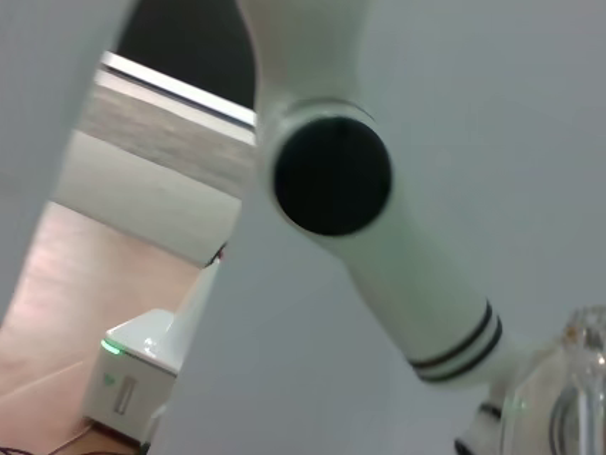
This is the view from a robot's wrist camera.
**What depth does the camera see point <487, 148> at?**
Approximately 0.707 m.

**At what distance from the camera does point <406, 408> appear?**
0.741 m.

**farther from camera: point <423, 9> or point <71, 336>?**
Probably point <71, 336>.

